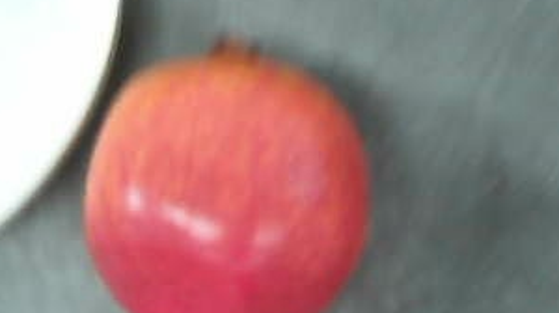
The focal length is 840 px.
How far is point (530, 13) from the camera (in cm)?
26.4
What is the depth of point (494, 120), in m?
0.259
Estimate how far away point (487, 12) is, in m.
0.267
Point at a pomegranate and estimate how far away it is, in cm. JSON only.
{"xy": [228, 189], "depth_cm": 19.5}
